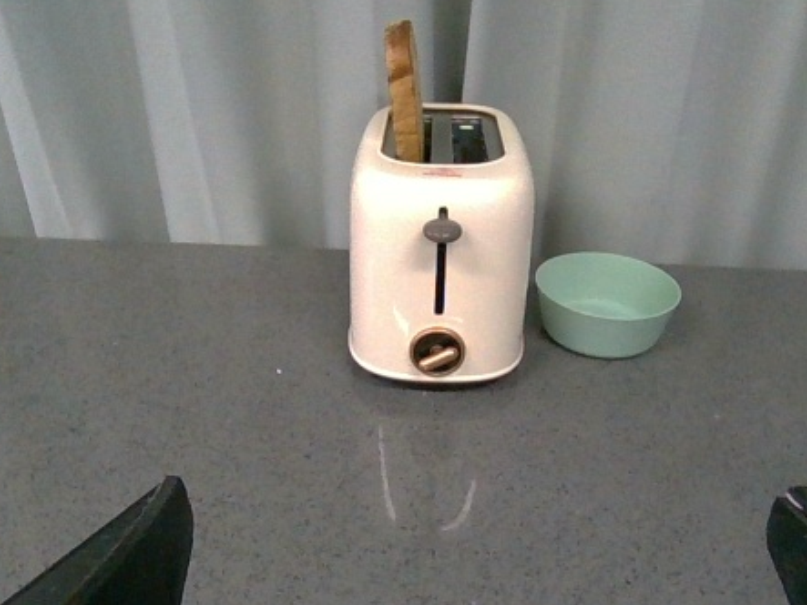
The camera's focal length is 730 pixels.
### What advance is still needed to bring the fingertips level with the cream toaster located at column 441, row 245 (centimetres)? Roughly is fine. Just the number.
36

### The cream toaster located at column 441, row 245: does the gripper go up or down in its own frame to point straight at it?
down

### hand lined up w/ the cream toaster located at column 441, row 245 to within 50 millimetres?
No.

